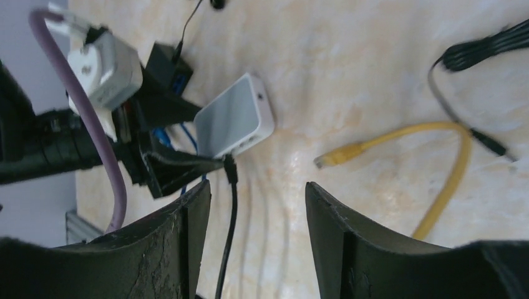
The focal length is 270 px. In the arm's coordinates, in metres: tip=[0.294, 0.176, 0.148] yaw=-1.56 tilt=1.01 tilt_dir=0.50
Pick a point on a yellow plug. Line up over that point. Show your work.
Yellow plug: pixel (337, 155)
Where the gripper would land: (343, 170)
Offset right in the image: about -0.002 m
Offset up in the image: about 0.015 m
Image right, in the arm's axes = (cos(yaw), sin(yaw)) = (cos(-1.56), sin(-1.56)) = (0.011, -1.000)
Image up, in the arm's axes = (-sin(yaw), cos(yaw)) = (1.000, 0.011)
Move = offset right * image right + offset up * image up = -0.002 * (0.011, -1.000) + 0.015 * (1.000, 0.011) = (0.015, 0.002) m
Goal = tip + move = (0.294, 0.176) + (0.015, 0.002) = (0.309, 0.178) m
Length of the move = sqrt(0.015^2 + 0.002^2) = 0.015 m
Lined up to begin with (within 0.02 m)? 0.015 < 0.02, so yes
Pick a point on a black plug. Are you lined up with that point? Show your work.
Black plug: pixel (230, 168)
Where the gripper would land: (343, 170)
Offset right in the image: about -0.116 m
Offset up in the image: about -0.002 m
Image right, in the arm's axes = (cos(yaw), sin(yaw)) = (cos(-1.56), sin(-1.56)) = (0.011, -1.000)
Image up, in the arm's axes = (-sin(yaw), cos(yaw)) = (1.000, 0.011)
Move = offset right * image right + offset up * image up = -0.116 * (0.011, -1.000) + (-0.002) * (1.000, 0.011) = (-0.003, 0.116) m
Goal = tip + move = (0.294, 0.176) + (-0.003, 0.116) = (0.291, 0.292) m
Length of the move = sqrt((-0.003)^2 + 0.116^2) = 0.116 m
Lined up (within 0.02 m)? 0.116 >= 0.02, so no
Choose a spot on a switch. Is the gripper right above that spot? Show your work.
Switch: pixel (235, 120)
Where the gripper would land: (343, 170)
Offset right in the image: about -0.106 m
Offset up in the image: about 0.050 m
Image right, in the arm's axes = (cos(yaw), sin(yaw)) = (cos(-1.56), sin(-1.56)) = (0.011, -1.000)
Image up, in the arm's axes = (-sin(yaw), cos(yaw)) = (1.000, 0.011)
Move = offset right * image right + offset up * image up = -0.106 * (0.011, -1.000) + 0.050 * (1.000, 0.011) = (0.049, 0.107) m
Goal = tip + move = (0.294, 0.176) + (0.049, 0.107) = (0.343, 0.283) m
Length of the move = sqrt(0.049^2 + 0.107^2) = 0.118 m
Lined up (within 0.02 m)? 0.118 >= 0.02, so no
